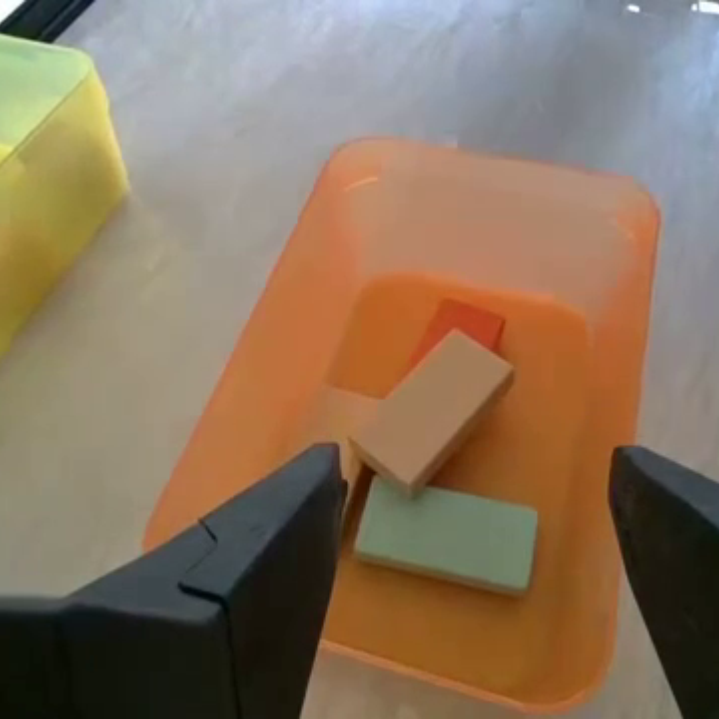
### If detections are sorted by top-left-origin y in ascending order, which comes first, the green block seen at (448, 536) or the orange block seen at (458, 316)?
A. the orange block
B. the green block
A

### If the screen darkens row by row starting at the bottom, which of the green block seen at (448, 536) or the orange block seen at (458, 316) goes dark first?
A. the orange block
B. the green block
B

